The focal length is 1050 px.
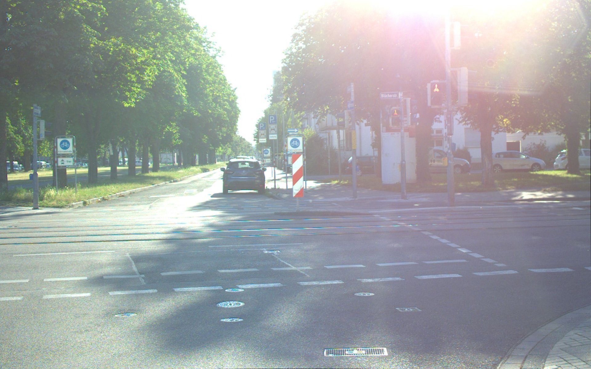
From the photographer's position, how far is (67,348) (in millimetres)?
8564

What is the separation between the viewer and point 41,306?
10.8 meters

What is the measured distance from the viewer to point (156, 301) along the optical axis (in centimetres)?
1090

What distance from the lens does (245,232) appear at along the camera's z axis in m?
19.3

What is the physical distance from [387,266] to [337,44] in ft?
103

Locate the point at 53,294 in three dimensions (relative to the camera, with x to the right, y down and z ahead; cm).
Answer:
(-266, 125, 1169)

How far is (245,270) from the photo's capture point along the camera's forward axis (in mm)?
13413

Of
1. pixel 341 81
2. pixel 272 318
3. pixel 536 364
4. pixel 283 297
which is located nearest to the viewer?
pixel 536 364

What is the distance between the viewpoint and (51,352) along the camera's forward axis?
8.36 m

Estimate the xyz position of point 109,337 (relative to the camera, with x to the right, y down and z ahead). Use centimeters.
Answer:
(-158, 133, 902)

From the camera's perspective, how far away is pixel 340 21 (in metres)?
46.3

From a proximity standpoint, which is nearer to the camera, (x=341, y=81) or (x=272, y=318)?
(x=272, y=318)

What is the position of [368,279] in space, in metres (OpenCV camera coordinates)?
(0.88, 1.15, 12.27)

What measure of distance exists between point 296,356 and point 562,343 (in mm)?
2168

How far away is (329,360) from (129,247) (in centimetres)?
905

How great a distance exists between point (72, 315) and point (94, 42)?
28.4 m

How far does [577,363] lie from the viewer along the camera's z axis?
7.63 meters

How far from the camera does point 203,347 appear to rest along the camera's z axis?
8499 mm

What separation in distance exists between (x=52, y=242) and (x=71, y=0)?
21901 mm

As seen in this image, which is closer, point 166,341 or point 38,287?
point 166,341

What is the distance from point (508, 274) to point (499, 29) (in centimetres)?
2142

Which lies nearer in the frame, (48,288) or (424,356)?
(424,356)

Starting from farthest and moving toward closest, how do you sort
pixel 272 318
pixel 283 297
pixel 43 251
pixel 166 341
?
pixel 43 251
pixel 283 297
pixel 272 318
pixel 166 341
